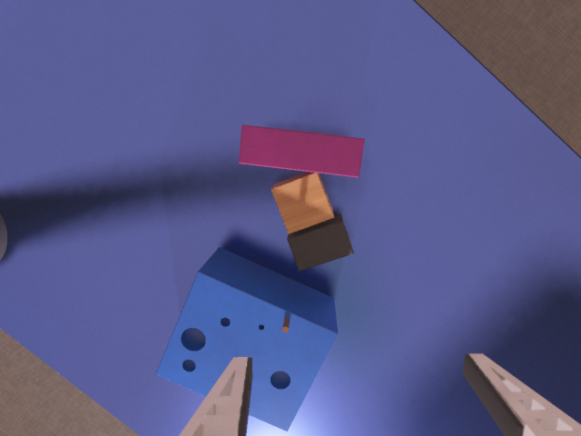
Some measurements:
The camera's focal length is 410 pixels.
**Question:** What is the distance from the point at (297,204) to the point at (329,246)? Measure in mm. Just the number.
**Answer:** 48

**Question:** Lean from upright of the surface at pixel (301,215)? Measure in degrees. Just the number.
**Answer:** 90

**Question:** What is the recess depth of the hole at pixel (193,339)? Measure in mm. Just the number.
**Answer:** 10

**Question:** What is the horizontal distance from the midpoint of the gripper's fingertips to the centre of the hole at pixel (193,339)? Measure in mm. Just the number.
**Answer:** 153

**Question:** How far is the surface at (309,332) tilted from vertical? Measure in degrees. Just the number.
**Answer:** 90

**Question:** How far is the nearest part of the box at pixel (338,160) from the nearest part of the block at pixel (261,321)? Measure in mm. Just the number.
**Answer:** 100

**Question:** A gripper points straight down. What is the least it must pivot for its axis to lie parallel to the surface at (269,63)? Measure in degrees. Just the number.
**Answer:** 90

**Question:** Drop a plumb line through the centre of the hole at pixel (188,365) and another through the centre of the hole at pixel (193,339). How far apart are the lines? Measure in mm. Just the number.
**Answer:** 25

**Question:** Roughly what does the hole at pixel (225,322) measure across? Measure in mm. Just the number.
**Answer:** 8

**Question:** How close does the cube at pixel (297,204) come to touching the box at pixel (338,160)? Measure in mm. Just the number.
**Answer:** 5

